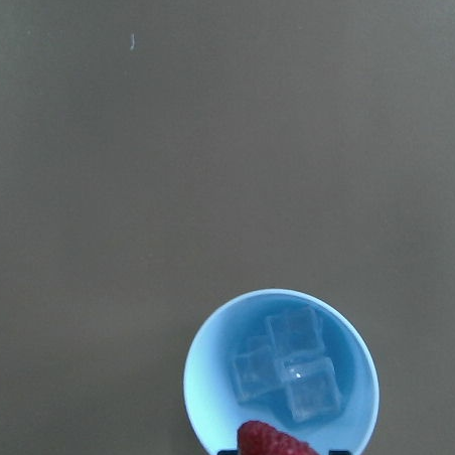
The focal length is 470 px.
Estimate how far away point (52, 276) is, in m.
0.299
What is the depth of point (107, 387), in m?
0.282
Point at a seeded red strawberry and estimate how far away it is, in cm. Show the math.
Position in the image: (264, 445)
Edges: (238, 442), (306, 442)
Span in the image = 306 - 238 = 68 px
Real span ~ 2.4 cm
Distance = focal length * real span / span in the image = 470 * 2.4 / 68 = 16.6 cm
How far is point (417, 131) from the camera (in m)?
0.266
